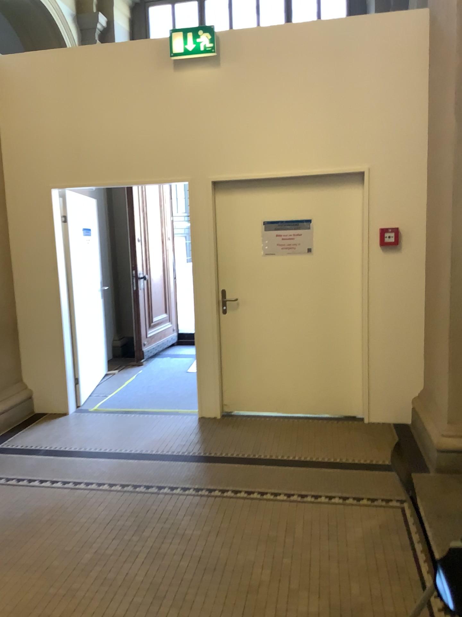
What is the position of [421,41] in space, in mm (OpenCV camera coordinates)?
(1399, -1906, 3740)

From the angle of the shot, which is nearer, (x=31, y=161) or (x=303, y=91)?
(x=303, y=91)

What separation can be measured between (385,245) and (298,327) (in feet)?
3.15

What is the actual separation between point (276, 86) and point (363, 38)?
2.33 ft

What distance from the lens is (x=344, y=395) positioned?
14.1 ft

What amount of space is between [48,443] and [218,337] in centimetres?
159

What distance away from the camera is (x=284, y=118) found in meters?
3.97

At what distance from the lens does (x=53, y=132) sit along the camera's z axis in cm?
433

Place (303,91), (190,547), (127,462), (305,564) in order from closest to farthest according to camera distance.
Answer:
(305,564)
(190,547)
(127,462)
(303,91)

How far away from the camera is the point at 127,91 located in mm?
4168

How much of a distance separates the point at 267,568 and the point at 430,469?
4.73ft

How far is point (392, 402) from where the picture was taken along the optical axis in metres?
4.12

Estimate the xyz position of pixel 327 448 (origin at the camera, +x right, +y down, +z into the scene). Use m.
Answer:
(0.70, 1.05, 3.67)

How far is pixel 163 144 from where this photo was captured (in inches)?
164

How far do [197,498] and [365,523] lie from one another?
0.97m

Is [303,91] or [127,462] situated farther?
[303,91]

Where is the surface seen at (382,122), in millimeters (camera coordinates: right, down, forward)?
(1151, -1346, 3852)

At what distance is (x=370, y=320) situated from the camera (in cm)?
405

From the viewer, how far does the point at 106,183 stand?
4.30 meters

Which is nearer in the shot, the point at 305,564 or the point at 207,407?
the point at 305,564

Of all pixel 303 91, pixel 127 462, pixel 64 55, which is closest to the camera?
pixel 127 462

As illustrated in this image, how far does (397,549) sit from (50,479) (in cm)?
216

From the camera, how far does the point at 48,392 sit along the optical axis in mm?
4629
